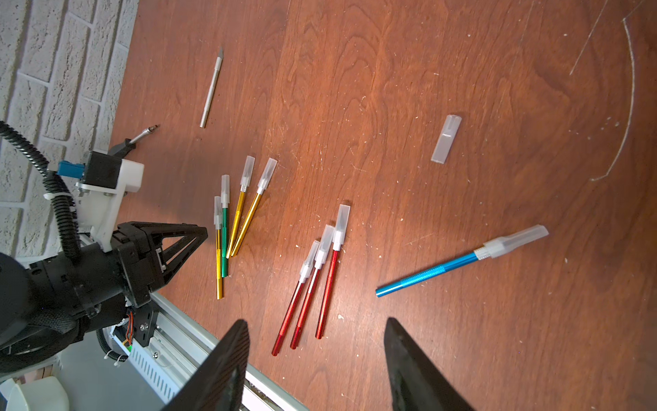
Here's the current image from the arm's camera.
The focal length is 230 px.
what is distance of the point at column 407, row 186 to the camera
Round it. Estimated at 23 cm.
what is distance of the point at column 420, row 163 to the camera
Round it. Estimated at 23 cm.
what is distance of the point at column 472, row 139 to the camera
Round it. Estimated at 21 cm.
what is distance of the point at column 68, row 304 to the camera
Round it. Estimated at 22 cm.
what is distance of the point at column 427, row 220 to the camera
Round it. Estimated at 22 cm.
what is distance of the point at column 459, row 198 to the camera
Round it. Estimated at 21 cm.
